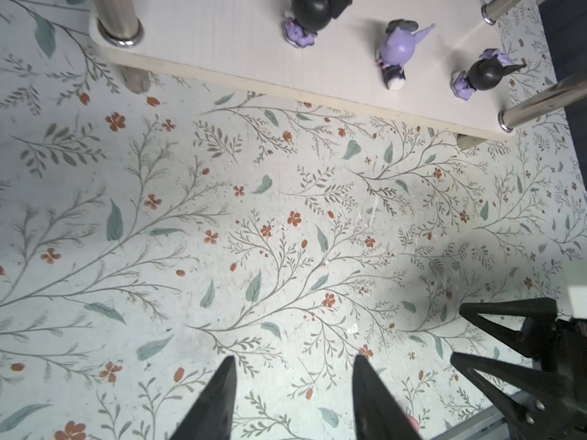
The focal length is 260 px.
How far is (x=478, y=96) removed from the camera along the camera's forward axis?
1.157 ft

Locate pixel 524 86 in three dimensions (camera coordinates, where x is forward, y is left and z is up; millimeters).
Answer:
(519, -455, 246)

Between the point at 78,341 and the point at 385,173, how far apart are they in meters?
0.368

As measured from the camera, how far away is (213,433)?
69mm

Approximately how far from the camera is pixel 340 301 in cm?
30.8

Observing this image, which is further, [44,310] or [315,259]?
[315,259]

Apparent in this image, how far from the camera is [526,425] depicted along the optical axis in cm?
21.5

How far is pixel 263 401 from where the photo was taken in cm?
26.1

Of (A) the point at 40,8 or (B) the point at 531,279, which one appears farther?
(B) the point at 531,279

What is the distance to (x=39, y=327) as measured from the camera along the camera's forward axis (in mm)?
210

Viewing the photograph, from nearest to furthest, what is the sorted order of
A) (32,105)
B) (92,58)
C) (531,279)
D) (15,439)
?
1. (15,439)
2. (32,105)
3. (92,58)
4. (531,279)

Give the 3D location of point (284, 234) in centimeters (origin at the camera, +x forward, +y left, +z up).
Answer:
(29.5, 1.0, -1.5)

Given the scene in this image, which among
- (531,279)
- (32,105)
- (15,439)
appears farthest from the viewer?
(531,279)

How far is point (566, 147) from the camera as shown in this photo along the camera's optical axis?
540mm

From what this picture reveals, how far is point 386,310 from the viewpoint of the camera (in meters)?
0.328

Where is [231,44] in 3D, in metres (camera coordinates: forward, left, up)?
(0.235, 0.055, 0.146)

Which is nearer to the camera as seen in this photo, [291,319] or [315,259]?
[291,319]

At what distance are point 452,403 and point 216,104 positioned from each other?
45.0 centimetres

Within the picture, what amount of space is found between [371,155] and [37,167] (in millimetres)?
351

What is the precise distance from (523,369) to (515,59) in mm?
574

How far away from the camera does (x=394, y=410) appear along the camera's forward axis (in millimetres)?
69

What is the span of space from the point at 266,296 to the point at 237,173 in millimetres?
126

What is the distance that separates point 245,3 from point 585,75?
14.42 inches
